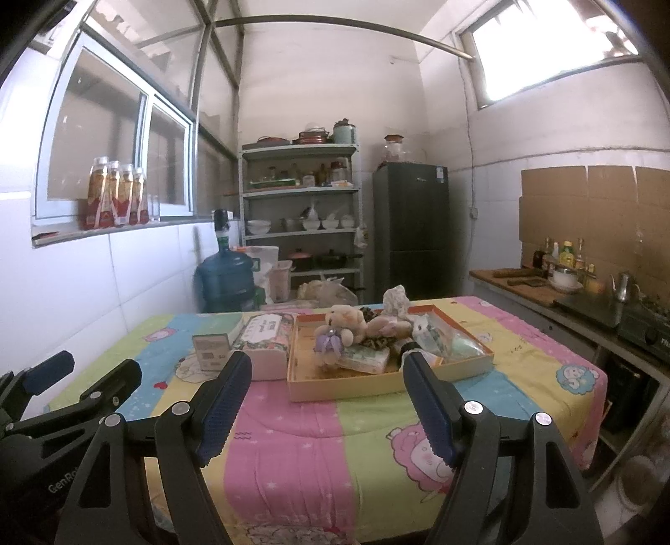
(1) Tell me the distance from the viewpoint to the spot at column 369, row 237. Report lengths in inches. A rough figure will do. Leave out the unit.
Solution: 94
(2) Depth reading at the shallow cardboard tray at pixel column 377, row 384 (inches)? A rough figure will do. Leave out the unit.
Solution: 12
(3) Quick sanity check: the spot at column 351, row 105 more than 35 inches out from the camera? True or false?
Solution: True
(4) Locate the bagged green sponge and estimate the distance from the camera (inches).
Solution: Not in frame
